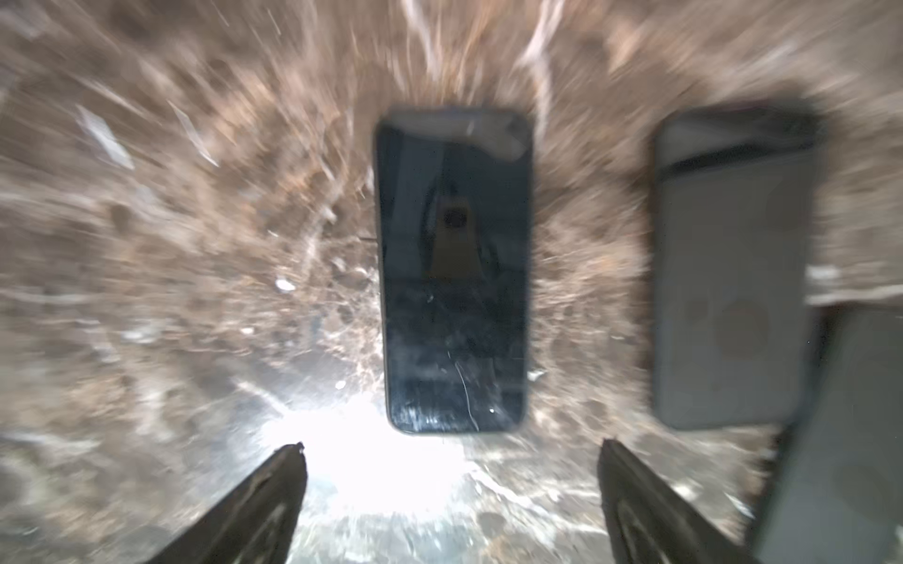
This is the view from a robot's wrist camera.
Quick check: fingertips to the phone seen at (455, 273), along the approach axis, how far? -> 8.2 cm
